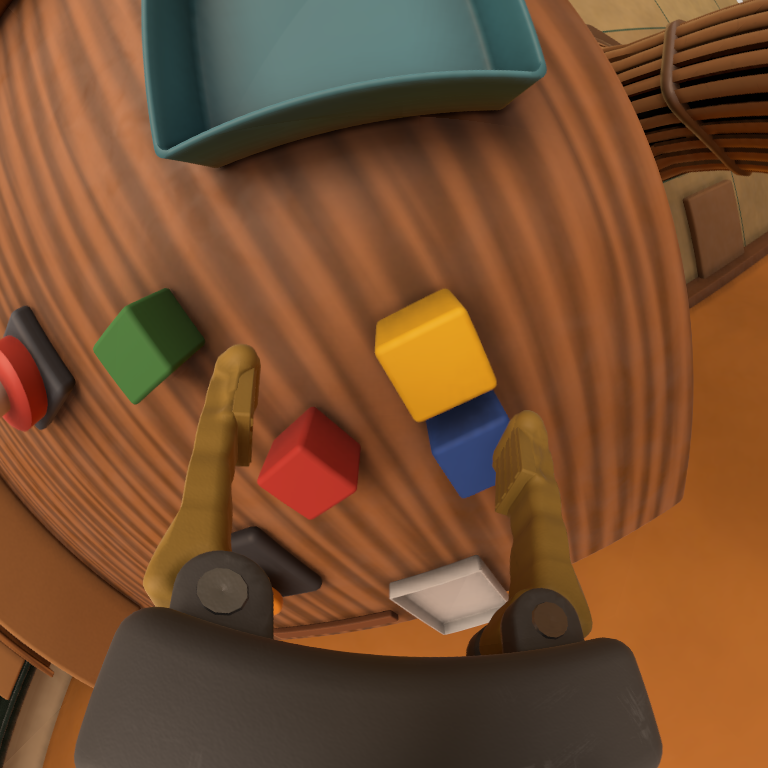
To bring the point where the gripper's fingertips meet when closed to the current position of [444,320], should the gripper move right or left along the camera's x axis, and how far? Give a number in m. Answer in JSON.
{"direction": "right", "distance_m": 0.028}

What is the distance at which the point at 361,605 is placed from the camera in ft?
1.25

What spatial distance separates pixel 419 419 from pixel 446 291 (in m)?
0.07

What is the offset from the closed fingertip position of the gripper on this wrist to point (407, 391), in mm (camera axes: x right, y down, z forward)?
(11, -6, 39)

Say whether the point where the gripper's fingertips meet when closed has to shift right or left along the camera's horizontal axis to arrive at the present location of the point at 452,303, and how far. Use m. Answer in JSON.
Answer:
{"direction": "right", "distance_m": 0.033}

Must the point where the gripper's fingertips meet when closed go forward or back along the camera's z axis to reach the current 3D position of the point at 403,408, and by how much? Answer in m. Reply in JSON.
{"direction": "forward", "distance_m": 0.103}

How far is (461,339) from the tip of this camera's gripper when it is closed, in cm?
5.5

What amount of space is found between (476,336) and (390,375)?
0.05 metres

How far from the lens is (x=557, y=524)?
84mm

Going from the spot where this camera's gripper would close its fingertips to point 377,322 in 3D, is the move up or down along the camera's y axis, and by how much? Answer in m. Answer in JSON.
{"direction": "up", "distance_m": 0.048}

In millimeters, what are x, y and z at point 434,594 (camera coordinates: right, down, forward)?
(62, 258, 361)

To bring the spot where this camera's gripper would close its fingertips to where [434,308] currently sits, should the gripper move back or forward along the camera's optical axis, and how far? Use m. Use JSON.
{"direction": "forward", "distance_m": 0.037}

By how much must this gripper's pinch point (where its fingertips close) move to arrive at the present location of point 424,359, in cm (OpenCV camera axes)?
(1.9, -2.2, 3.1)

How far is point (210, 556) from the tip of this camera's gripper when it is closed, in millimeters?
93

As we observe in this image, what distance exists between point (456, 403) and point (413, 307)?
0.06 metres

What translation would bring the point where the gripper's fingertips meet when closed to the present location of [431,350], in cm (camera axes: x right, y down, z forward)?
(2.2, -2.6, 2.9)

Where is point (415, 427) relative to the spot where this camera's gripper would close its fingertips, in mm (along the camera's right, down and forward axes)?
(22, 22, 110)

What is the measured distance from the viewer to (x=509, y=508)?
10.9 centimetres

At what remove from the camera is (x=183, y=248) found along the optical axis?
0.600ft

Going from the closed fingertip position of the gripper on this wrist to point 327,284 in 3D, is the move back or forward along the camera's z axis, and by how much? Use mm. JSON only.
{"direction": "forward", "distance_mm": 62}
